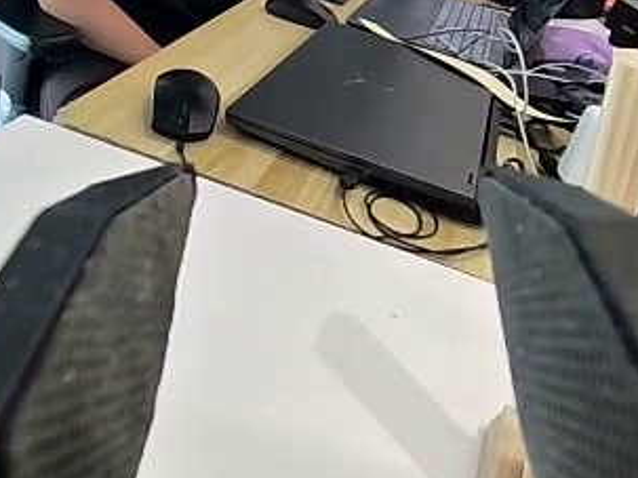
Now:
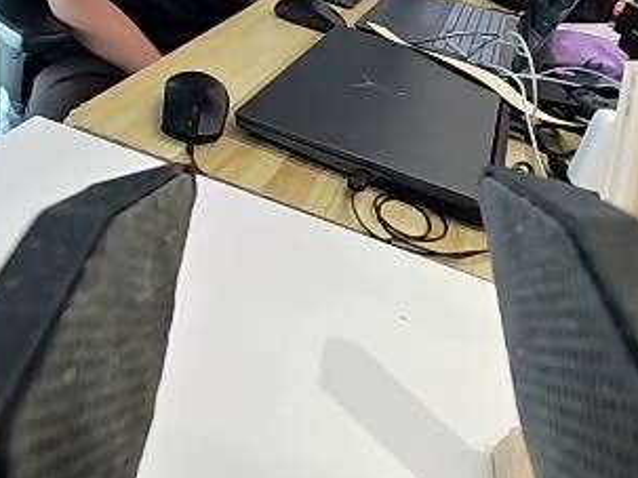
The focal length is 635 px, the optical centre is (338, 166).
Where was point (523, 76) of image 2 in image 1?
[514, 72]
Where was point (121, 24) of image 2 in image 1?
[118, 20]
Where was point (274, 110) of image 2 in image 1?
[265, 108]
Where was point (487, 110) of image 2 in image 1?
[478, 106]
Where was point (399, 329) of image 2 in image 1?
[390, 326]
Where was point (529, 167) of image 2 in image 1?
[520, 163]
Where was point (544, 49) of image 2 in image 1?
[535, 45]
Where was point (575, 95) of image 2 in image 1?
[566, 91]
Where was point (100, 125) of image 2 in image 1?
[89, 123]
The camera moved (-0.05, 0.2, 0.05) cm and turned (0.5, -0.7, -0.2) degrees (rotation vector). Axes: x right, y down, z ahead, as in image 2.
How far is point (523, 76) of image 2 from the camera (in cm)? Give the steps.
Same point in image 1: (514, 72)
Lens distortion: small
Corrected for the turn = (514, 72) rotated by (-0.5, 0.7, 0.2) degrees = (522, 78)
Parallax in y = 78 − 76 = 2 px, too small to triangulate
Estimated depth ≈ 86.3 cm
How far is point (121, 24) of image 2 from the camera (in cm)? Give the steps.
Same point in image 1: (118, 20)
Lens distortion: small
Corrected for the turn = (118, 20) rotated by (-0.5, 0.7, 0.2) degrees = (128, 26)
Parallax in x = 128 − 121 = 7 px, too small to triangulate
Estimated depth ≈ 98.8 cm
